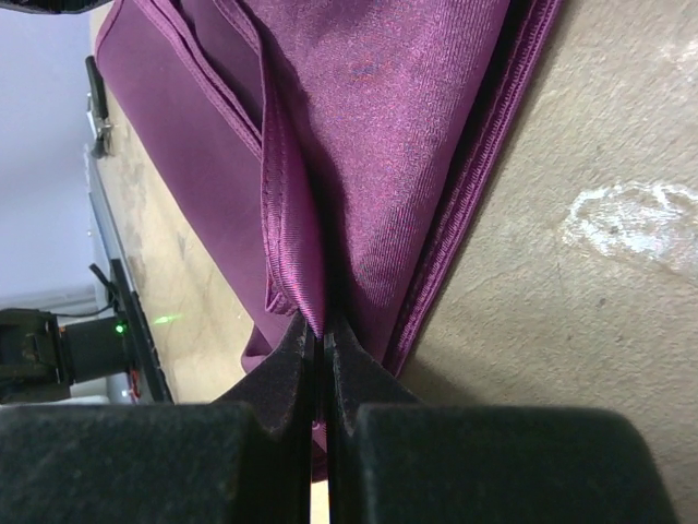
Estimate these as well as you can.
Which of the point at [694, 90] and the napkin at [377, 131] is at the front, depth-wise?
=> The point at [694, 90].
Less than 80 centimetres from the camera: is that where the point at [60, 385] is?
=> Yep.
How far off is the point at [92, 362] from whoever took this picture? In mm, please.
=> 460 millimetres.
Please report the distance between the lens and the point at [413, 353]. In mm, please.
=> 128 millimetres.
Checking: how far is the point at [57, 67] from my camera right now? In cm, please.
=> 52.9 centimetres.
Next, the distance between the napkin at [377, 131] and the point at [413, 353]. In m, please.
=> 0.058 metres.
